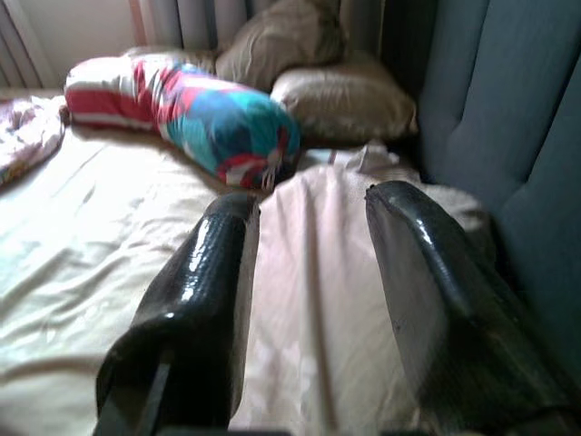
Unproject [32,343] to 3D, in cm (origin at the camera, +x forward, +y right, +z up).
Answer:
(48.4, -34.4, -17.3)

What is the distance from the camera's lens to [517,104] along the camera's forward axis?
503mm

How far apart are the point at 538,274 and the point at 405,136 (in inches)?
20.86

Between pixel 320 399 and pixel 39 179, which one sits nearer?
pixel 320 399

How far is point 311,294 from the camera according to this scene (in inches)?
15.85

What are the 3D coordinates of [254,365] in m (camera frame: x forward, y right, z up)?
(0.320, -0.030, -0.133)

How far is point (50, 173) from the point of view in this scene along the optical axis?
87.2 cm

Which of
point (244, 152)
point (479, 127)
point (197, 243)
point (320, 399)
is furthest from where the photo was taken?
point (244, 152)

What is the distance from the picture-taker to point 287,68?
3.359ft

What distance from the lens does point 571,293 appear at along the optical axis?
0.398 meters

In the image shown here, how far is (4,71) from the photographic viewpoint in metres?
1.438

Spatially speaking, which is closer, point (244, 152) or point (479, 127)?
point (479, 127)

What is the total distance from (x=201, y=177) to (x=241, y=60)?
0.440m

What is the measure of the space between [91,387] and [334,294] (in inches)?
9.78

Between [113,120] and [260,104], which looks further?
[113,120]

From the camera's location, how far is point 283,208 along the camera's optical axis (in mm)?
572

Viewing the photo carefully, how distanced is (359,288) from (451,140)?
45.2 cm

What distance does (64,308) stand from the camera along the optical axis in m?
0.538

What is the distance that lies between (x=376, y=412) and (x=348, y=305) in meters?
0.117

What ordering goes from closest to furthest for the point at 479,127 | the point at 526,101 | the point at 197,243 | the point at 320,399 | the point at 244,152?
the point at 197,243 → the point at 320,399 → the point at 526,101 → the point at 479,127 → the point at 244,152

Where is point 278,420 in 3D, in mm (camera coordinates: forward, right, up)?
(275, -8, -156)

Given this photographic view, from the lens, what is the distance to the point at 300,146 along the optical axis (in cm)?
91.7

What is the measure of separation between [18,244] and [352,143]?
75.2cm
